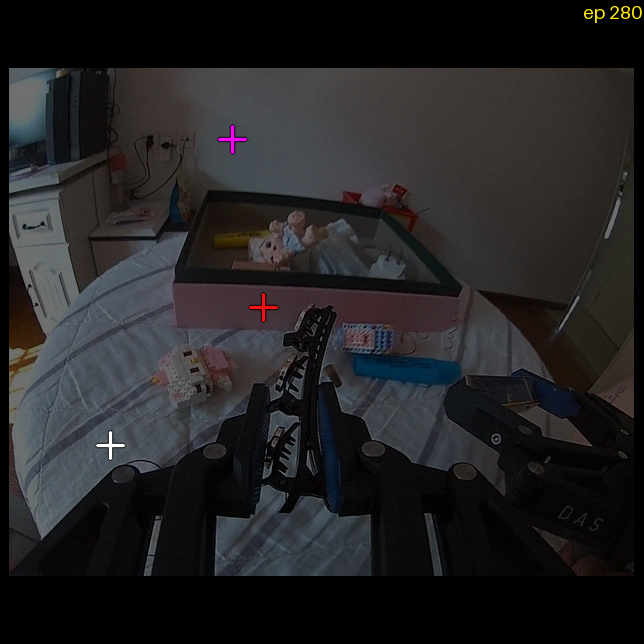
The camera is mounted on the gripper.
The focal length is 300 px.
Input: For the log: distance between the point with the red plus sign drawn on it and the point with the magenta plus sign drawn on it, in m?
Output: 1.233m.
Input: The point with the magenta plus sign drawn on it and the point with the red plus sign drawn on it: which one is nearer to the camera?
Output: The point with the red plus sign drawn on it.
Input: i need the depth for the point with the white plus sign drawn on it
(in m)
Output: 0.144m.
